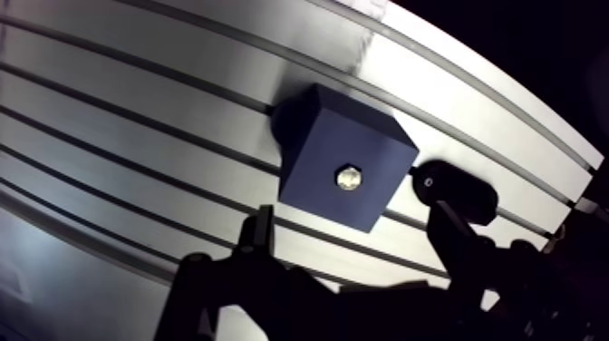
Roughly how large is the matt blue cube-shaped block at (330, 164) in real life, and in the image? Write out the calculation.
True size ≈ 9.1 cm
Edges: (309, 212), (359, 102)
Size in the image = √((359 - 309)² + (212 - 102)²) = 121 px
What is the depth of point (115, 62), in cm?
26.4
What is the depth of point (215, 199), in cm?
33.0
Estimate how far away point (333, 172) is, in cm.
23.2
